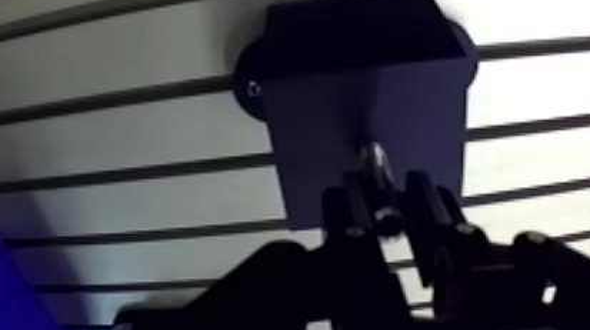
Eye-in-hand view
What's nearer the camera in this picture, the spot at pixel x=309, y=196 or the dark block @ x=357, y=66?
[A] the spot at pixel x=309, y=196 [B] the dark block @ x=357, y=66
B

